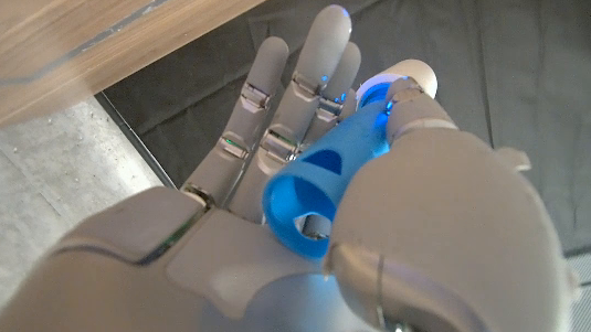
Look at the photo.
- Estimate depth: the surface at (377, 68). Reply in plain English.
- Depth: 19.3 inches.
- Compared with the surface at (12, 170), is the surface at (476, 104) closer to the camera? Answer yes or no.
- no
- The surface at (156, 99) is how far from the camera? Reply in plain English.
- That's 20.9 inches.
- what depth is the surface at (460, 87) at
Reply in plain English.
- About 19.5 inches.
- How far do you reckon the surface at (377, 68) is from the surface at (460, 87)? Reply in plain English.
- approx 6.5 inches
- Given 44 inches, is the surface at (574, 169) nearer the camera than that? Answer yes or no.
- yes
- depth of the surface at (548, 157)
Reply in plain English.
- I'd estimate 21.3 inches.
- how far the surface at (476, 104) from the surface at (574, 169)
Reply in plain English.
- Best guess: 10.5 inches.
